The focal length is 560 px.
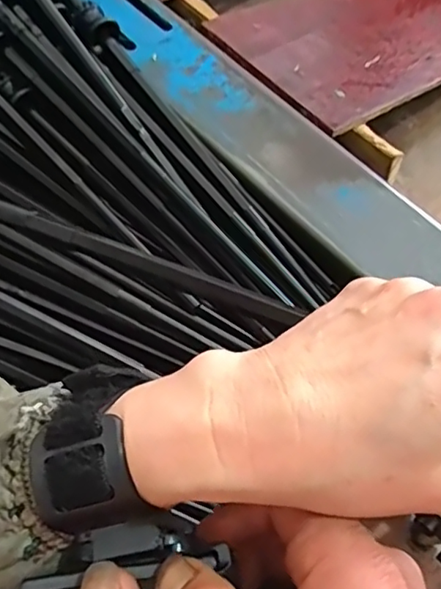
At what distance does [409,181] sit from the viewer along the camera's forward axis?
536mm

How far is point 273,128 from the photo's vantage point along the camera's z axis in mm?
451

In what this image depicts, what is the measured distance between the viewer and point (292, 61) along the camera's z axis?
1.659 feet

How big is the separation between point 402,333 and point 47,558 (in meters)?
0.154

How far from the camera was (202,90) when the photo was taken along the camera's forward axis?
467mm

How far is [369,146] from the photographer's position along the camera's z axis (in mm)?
471

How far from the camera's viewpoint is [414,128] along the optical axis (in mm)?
568

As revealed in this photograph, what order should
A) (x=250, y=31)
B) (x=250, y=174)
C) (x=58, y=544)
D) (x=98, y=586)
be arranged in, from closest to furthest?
(x=98, y=586)
(x=58, y=544)
(x=250, y=174)
(x=250, y=31)

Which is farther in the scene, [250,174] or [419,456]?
[250,174]

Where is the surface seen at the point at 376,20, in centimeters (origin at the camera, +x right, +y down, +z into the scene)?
(15.8, -27.3, 57.4)

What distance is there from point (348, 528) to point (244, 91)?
0.386 meters

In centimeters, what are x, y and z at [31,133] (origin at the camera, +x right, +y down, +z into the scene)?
(-13.4, -11.4, 41.2)

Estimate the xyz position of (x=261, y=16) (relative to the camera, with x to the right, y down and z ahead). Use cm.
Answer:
(3.9, -25.7, 53.7)

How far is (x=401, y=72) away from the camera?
52.4 centimetres

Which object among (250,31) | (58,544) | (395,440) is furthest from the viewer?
(250,31)

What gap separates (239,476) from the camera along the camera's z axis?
16.7 cm

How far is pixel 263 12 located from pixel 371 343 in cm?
46.5

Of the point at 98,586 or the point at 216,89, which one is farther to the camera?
the point at 216,89

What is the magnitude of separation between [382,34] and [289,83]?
149 mm

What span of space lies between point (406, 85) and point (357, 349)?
0.421m

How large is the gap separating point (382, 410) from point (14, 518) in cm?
13.4

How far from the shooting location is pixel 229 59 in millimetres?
488

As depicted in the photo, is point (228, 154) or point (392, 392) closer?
point (392, 392)
